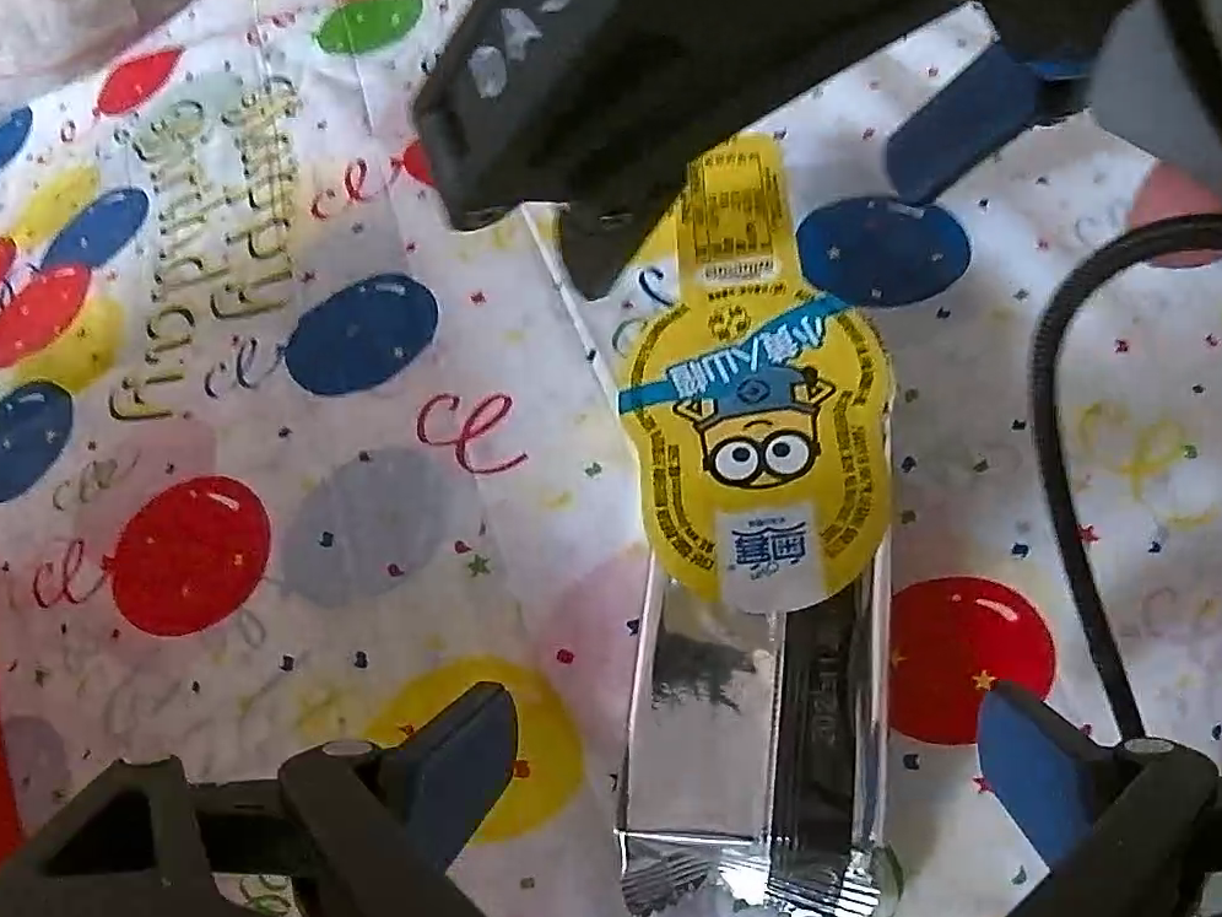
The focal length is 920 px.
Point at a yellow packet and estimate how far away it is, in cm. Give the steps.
Pixel: (756, 388)
Edges: (619, 407), (881, 347)
Size in the image = sqrt((881 - 619)^2 + (407 - 347)^2) = 269 px
Actual size: about 5.4 cm
Depth = focal length * actual size / size in the image = 920 * 5.4 / 269 = 18.5 cm
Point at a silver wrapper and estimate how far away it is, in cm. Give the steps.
Pixel: (749, 787)
Edges: (630, 726), (885, 737)
Size in the image = sqrt((885 - 630)^2 + (737 - 726)^2) = 255 px
Actual size: about 4.6 cm
Depth = focal length * actual size / size in the image = 920 * 4.6 / 255 = 16.6 cm
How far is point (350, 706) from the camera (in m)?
0.18
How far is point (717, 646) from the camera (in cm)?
16.7
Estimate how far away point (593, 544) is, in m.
0.20
